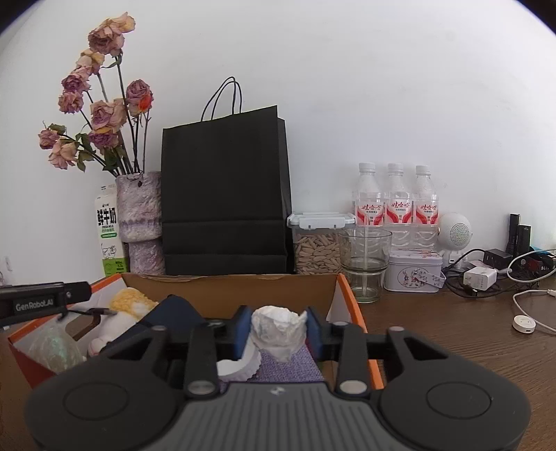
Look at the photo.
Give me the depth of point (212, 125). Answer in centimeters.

43.7 centimeters.

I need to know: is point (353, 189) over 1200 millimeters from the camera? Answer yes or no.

No.

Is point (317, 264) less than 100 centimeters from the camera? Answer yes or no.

Yes.

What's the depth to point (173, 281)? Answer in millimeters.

339 millimeters.

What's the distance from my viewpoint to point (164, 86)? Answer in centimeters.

52.1 centimeters.

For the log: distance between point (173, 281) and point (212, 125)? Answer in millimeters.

298 millimeters.

